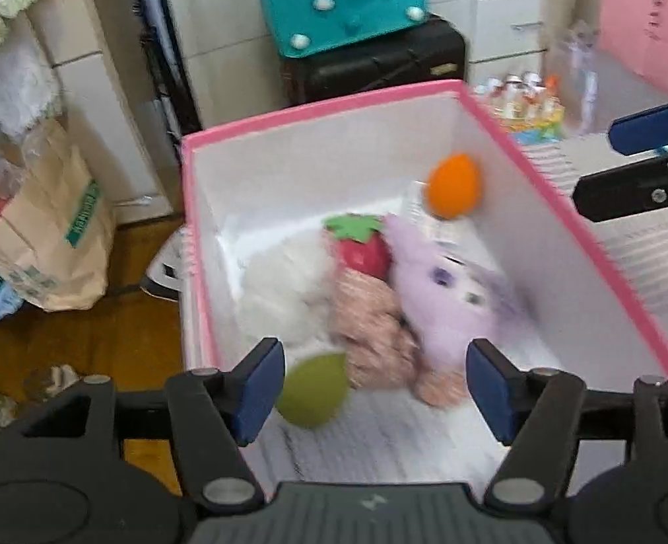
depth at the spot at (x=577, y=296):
26 cm
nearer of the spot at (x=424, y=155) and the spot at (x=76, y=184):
the spot at (x=424, y=155)
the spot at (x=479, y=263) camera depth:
36 cm
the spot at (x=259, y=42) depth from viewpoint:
95 cm
